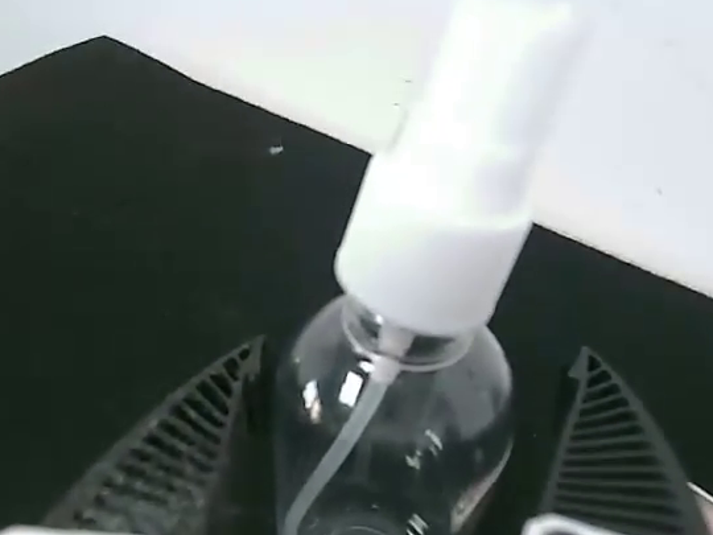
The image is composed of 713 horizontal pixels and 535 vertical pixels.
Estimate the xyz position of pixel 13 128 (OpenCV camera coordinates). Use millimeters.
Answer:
(-188, -76, 325)

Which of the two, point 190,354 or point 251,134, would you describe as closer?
point 190,354

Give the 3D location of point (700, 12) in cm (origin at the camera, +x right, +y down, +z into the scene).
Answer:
(12.7, -9.4, 22.5)

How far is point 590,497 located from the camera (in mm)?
88

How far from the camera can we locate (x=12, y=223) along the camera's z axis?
0.872 feet

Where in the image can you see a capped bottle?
(402, 456)

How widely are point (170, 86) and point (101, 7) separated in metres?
0.101

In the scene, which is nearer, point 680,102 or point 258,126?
point 680,102

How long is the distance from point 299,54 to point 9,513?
0.261 metres

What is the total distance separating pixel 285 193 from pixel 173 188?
0.181ft

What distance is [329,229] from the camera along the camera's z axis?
27.2cm

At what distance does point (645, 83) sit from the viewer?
0.246 m

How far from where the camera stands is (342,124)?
1.111ft

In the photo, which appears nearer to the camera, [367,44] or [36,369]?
[36,369]

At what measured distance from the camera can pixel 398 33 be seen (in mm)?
297

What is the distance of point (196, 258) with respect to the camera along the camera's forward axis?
25.4cm

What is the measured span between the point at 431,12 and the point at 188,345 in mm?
189

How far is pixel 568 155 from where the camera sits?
275mm
